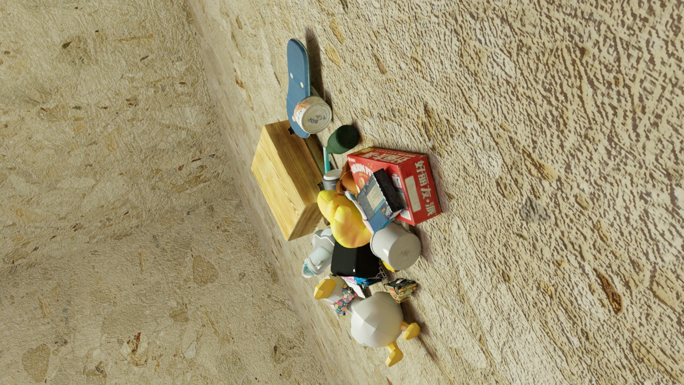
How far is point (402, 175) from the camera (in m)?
0.903
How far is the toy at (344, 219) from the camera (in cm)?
114.3
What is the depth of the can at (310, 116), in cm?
118.4
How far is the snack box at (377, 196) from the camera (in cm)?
89.9
